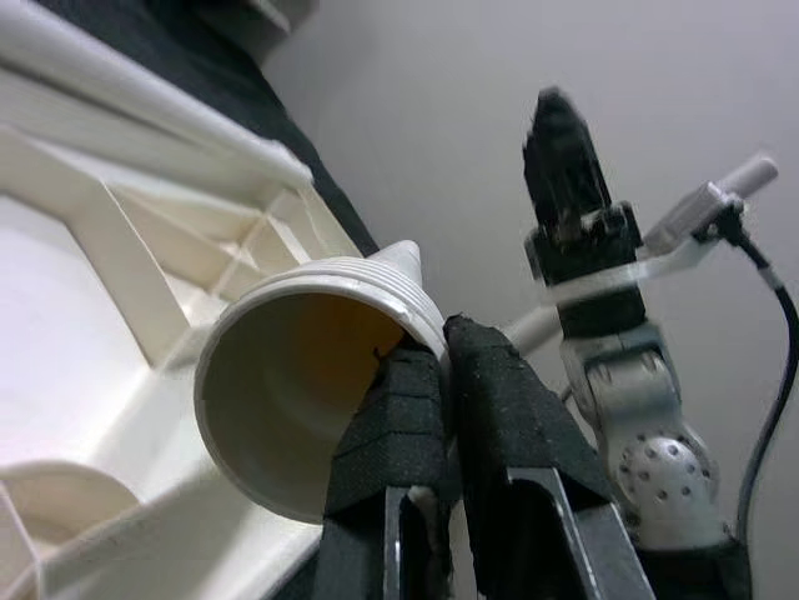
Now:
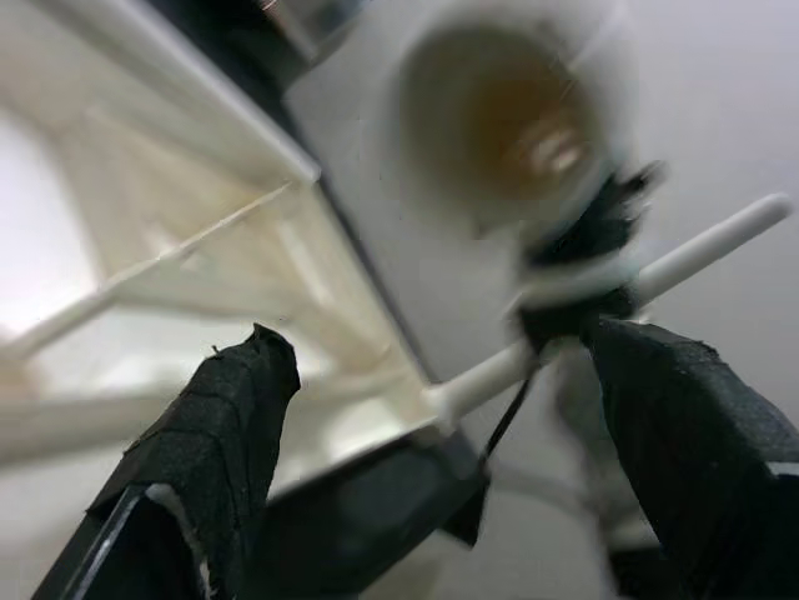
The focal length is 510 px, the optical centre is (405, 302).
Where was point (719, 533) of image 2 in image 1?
on the gripper
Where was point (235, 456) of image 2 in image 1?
on the gripper
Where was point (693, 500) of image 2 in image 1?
on the gripper
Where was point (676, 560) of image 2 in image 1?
on the gripper
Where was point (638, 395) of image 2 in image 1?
on the gripper
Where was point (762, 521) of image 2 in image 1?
on the gripper
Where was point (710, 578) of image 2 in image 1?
on the gripper
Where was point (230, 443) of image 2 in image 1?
on the gripper
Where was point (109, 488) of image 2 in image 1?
on the gripper
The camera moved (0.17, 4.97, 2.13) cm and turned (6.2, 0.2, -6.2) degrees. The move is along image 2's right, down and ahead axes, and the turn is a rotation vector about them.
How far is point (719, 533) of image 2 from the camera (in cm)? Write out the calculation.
Match in image 1: it moves with the camera, so can't triangulate
Depth by eye ~ 6.5 cm
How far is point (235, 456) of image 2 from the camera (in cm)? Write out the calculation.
Match in image 1: it moves with the camera, so can't triangulate
Depth by eye ~ 7.3 cm
